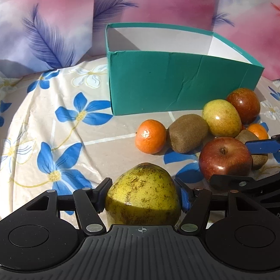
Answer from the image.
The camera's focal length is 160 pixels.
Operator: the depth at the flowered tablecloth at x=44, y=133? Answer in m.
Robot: 0.228 m.
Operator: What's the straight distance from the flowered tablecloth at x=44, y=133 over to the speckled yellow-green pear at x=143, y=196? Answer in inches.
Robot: 8.3 in.
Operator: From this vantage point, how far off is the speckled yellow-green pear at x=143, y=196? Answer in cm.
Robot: 9.5 cm.
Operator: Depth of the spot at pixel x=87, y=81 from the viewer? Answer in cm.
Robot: 32.1 cm.
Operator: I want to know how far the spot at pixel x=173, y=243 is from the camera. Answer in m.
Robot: 0.052 m.
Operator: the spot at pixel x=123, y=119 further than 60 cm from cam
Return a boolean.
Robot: False
